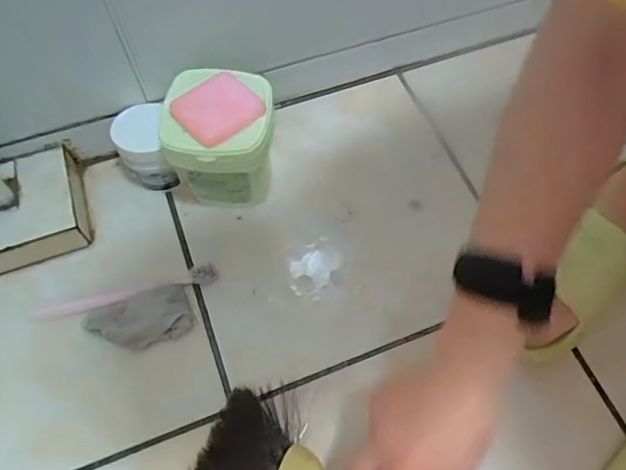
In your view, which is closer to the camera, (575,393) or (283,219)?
(575,393)

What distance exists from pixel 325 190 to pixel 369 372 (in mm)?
202

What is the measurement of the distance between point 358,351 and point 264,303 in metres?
0.099

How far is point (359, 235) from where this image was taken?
50.0 centimetres

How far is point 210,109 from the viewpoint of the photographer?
1.367ft

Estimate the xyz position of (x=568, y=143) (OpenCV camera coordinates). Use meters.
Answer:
(0.144, -0.052, 0.273)

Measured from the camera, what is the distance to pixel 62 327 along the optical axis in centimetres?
44.5

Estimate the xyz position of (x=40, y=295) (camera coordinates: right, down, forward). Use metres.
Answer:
(-0.256, 0.057, 0.453)

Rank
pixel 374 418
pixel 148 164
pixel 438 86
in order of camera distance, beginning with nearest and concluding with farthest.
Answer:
pixel 374 418 < pixel 148 164 < pixel 438 86

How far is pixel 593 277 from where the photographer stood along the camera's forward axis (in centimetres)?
42.9

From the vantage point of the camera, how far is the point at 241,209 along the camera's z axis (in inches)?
19.94

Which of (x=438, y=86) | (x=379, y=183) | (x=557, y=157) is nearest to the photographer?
(x=557, y=157)

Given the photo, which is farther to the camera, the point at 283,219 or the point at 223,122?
the point at 283,219

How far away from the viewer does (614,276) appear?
427 millimetres

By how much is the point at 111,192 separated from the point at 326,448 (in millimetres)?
341

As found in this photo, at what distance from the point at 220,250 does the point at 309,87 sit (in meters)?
0.230

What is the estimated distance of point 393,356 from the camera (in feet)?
1.436

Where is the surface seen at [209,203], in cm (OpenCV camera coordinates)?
(-10.9, -3.3, 51.0)

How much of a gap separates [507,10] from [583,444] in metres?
0.489

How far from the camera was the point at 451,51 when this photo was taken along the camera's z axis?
0.621 meters

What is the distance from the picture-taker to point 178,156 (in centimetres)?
41.7

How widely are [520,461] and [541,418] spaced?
4.0 centimetres

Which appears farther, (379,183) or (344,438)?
(379,183)
